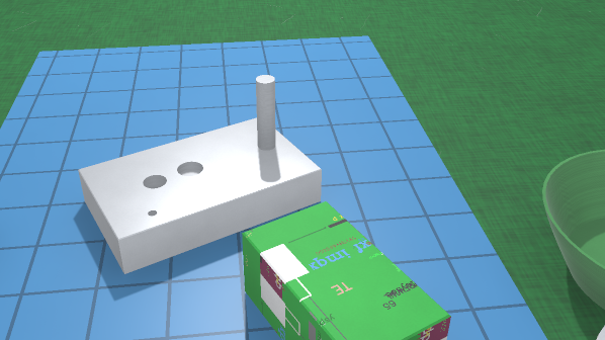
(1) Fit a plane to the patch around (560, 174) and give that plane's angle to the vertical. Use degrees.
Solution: 24°
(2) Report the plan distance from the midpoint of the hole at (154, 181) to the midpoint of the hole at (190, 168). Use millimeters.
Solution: 24 millimetres
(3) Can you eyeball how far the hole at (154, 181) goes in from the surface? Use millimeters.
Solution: 8 millimetres
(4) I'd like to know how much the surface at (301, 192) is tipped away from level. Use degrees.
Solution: 90°
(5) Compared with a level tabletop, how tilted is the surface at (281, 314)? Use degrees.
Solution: 90°
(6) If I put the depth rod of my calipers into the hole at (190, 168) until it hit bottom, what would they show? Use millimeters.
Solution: 6 millimetres
